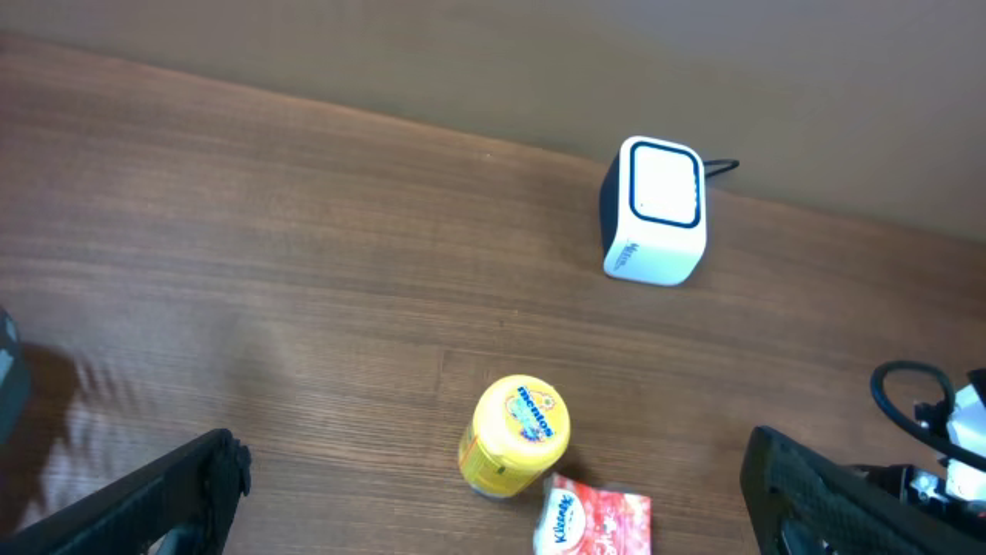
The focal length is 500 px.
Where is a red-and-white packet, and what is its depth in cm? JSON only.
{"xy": [593, 523], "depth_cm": 32.2}
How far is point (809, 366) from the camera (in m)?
0.48
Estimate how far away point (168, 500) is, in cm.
7.5
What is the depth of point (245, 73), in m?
0.55
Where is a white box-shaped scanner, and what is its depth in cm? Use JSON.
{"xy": [652, 195], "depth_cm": 46.8}
